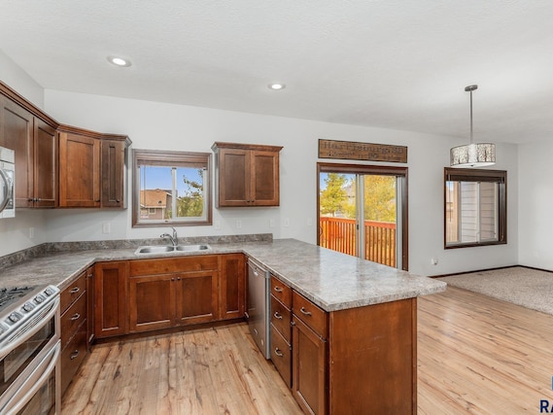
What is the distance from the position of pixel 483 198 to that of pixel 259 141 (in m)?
4.91

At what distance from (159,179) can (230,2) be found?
7.69 ft

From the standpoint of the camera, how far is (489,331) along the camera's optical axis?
3.08m

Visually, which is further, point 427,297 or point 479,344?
point 427,297

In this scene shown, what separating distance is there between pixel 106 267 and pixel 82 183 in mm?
878

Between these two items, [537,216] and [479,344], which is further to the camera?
[537,216]

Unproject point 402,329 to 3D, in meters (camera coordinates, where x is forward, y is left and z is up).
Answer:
(1.69, -0.74, -0.72)

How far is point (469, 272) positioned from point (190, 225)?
526cm

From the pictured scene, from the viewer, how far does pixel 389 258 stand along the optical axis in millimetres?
5001

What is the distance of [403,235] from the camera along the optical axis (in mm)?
4780

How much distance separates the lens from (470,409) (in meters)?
1.95

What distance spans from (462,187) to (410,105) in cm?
303

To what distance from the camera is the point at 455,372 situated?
236cm

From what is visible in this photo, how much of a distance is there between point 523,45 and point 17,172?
3.88 meters

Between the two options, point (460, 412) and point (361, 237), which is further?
point (361, 237)

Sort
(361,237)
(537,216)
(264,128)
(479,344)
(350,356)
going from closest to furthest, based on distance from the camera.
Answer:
1. (350,356)
2. (479,344)
3. (264,128)
4. (361,237)
5. (537,216)

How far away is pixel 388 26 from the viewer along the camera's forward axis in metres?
1.98

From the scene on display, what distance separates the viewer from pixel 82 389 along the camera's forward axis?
7.04 ft

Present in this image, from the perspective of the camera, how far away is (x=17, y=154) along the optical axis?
2.00 metres

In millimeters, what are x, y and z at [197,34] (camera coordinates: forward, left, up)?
(2054, 572, 1254)

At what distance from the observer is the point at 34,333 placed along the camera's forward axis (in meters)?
1.47

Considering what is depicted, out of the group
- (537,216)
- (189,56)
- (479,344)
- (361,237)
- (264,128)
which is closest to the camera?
(189,56)

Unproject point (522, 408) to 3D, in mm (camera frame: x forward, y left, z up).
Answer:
(1953, -1663, -1361)
